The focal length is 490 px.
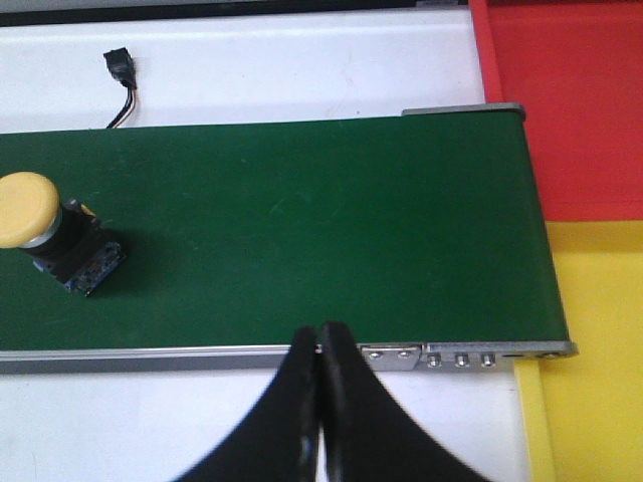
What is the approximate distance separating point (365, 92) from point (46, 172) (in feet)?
0.821

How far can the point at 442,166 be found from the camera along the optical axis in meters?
0.308

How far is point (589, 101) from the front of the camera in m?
0.406

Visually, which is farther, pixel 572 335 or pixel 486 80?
pixel 486 80

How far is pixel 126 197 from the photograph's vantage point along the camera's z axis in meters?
0.315

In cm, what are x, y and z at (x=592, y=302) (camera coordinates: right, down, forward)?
(18.2, 4.9, 33.2)

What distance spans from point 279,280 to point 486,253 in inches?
4.68

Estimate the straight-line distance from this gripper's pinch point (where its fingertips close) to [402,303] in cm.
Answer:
16.3

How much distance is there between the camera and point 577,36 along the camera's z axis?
0.435 meters

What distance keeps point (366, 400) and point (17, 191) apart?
21.6 cm

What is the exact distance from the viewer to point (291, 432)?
7.2 cm

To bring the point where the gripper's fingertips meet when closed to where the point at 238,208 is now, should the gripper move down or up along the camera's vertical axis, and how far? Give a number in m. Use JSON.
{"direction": "up", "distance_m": 0.045}

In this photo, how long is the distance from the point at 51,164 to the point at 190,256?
121mm

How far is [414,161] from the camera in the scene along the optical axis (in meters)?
0.311

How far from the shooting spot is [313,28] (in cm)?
46.1

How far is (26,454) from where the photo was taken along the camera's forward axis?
12.51 inches

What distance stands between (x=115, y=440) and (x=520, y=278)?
0.267 m

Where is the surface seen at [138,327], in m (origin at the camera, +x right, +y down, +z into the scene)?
(-0.100, 0.055, 0.278)

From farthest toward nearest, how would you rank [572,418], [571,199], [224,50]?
[224,50]
[571,199]
[572,418]

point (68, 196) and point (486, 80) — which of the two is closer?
point (68, 196)

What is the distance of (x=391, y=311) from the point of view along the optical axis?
0.891 feet

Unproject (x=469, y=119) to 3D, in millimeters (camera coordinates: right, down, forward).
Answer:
(98, -71, 321)

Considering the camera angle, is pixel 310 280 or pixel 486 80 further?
pixel 486 80

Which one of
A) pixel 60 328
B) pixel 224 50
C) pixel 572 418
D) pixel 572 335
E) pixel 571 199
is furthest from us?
pixel 224 50

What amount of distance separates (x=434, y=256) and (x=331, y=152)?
0.310 ft

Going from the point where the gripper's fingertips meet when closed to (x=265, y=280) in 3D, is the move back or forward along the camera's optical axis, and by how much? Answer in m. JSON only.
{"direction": "forward", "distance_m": 0.168}

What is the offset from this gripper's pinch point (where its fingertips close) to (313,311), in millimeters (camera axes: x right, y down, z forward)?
(-5, 14, 158)
